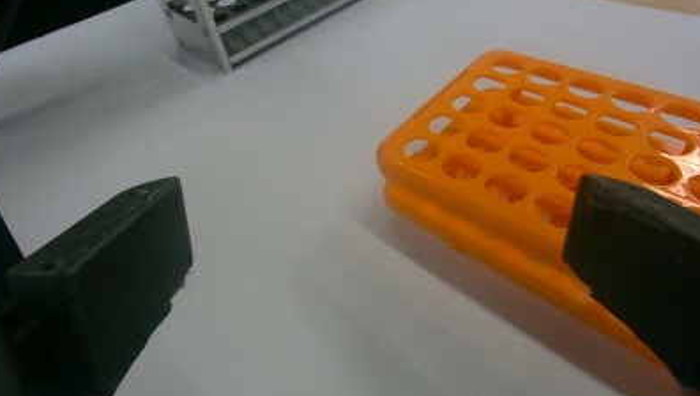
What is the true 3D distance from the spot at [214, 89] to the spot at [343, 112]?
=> Measured in 3D, the distance from the spot at [214, 89] to the spot at [343, 112] is 5.0 in.
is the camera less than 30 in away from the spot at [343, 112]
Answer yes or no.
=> Yes.
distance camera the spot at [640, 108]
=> The depth of the spot at [640, 108] is 8.5 in.
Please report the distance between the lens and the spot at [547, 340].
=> The depth at the spot at [547, 340] is 6.7 in.
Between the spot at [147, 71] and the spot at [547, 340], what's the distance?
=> A straight line from the spot at [147, 71] to the spot at [547, 340] would be 15.8 in long.
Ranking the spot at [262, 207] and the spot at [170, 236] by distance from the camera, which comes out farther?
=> When the spot at [262, 207] and the spot at [170, 236] are compared by camera distance, the farther is the spot at [262, 207].
